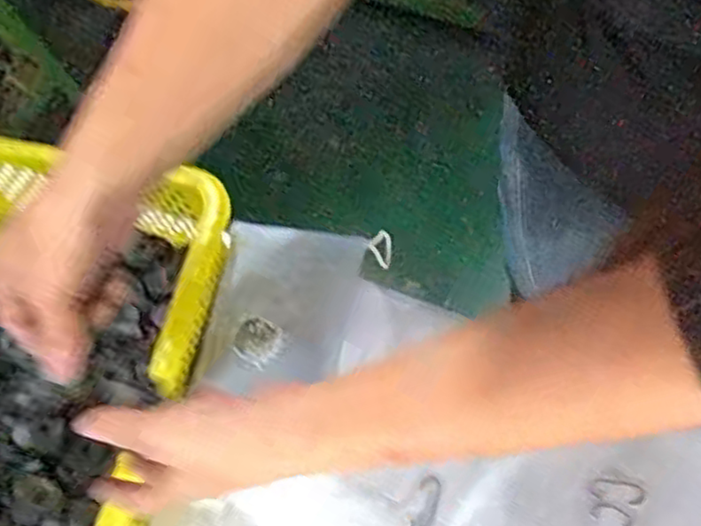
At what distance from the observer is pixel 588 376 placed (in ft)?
0.74

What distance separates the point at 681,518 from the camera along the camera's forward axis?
0.45 m

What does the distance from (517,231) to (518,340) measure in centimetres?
22.5

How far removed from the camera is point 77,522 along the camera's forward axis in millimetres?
524

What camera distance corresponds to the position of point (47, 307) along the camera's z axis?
15.77 inches

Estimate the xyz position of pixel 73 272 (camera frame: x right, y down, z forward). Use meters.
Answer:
(-0.140, 0.009, 0.400)

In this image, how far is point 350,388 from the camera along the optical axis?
303 millimetres

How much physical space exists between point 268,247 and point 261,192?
0.05 m

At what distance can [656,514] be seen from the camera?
0.45m

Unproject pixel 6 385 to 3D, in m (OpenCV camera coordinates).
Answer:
(-0.253, 0.098, 0.573)

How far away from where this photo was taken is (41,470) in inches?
21.18

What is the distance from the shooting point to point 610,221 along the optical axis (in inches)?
15.15

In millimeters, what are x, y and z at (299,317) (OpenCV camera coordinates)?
(-35, 45, 553)

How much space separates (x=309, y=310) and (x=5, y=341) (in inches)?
9.26

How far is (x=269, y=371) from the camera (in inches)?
20.81
